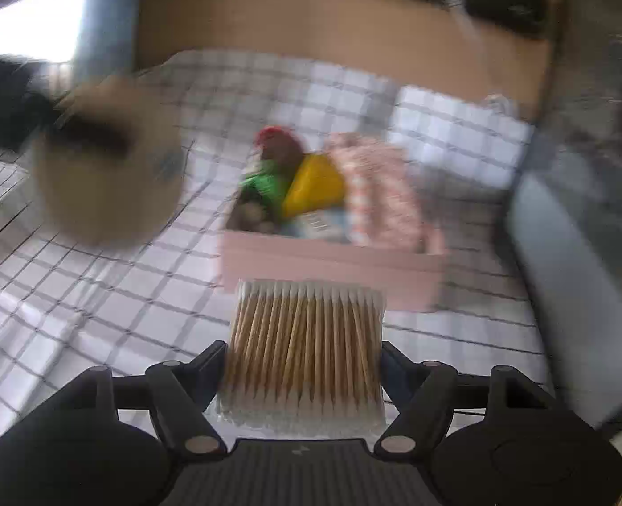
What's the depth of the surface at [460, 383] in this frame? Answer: Close to 8.1 centimetres.
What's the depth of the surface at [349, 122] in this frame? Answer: Close to 45.9 centimetres.
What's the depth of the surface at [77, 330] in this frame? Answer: Close to 24.8 centimetres.
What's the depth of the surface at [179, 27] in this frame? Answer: Close to 43.9 centimetres.
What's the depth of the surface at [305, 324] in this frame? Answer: Close to 12.1 centimetres.
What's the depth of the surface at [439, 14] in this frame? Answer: Close to 34.5 centimetres.
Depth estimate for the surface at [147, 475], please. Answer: It's about 4.2 centimetres away.
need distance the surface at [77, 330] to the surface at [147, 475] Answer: Around 28.0 centimetres, point to point.
